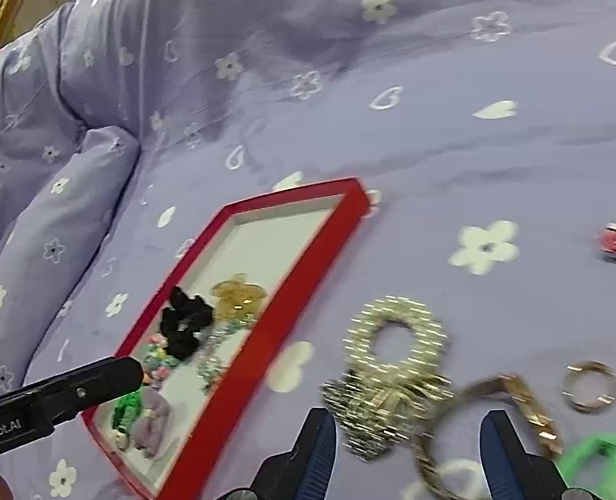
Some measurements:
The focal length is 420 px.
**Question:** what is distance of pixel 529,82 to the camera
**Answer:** 32.4 centimetres

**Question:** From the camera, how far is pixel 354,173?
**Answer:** 40.4 centimetres

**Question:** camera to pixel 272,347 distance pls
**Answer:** 28.2 centimetres

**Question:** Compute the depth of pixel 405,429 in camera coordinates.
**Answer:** 18.5 centimetres

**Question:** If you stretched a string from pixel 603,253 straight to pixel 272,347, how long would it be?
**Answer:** 21.5 centimetres

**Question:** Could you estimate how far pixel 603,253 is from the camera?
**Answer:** 18.6 centimetres

